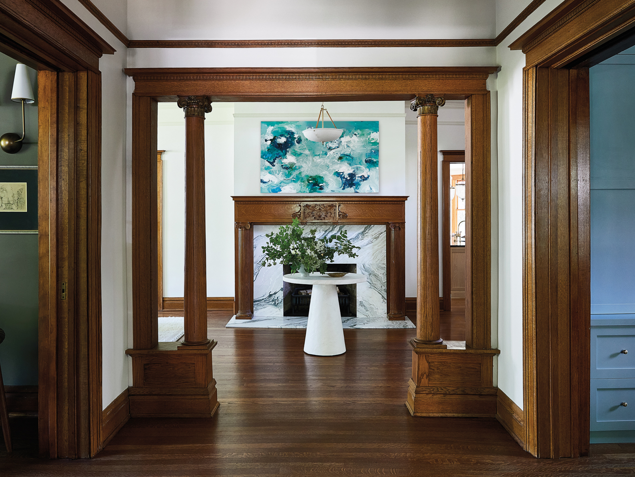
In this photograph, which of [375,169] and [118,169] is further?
[375,169]

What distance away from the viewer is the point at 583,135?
8.21 feet

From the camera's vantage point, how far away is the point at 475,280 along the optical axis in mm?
3017

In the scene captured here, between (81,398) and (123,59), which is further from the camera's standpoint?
(123,59)

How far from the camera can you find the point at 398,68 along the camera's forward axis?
2.99 m

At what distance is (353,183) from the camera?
622cm

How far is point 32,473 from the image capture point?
7.28 ft

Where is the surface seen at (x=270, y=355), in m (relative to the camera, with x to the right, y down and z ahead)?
(-0.49, 1.22, 4.45)

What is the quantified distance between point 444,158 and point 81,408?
5.97 meters

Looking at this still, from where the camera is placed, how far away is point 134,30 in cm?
295

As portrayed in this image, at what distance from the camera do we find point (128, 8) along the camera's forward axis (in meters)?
2.94

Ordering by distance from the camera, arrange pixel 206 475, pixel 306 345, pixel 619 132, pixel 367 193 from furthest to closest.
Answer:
1. pixel 367 193
2. pixel 306 345
3. pixel 619 132
4. pixel 206 475

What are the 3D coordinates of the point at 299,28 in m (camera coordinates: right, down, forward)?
(-0.13, -1.48, 3.00)

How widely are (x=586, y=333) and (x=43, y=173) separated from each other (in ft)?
10.5

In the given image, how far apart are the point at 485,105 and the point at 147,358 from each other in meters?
2.96

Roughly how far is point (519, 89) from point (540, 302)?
1.30m

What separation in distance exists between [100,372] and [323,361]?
222 cm

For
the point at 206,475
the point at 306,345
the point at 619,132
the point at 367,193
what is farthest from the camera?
the point at 367,193

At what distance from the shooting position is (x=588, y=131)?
251cm

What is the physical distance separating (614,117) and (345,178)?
3.82m

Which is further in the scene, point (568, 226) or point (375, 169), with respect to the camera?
point (375, 169)

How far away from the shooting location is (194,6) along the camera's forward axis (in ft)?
9.71

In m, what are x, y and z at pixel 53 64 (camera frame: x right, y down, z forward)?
(-1.41, -0.93, 2.22)
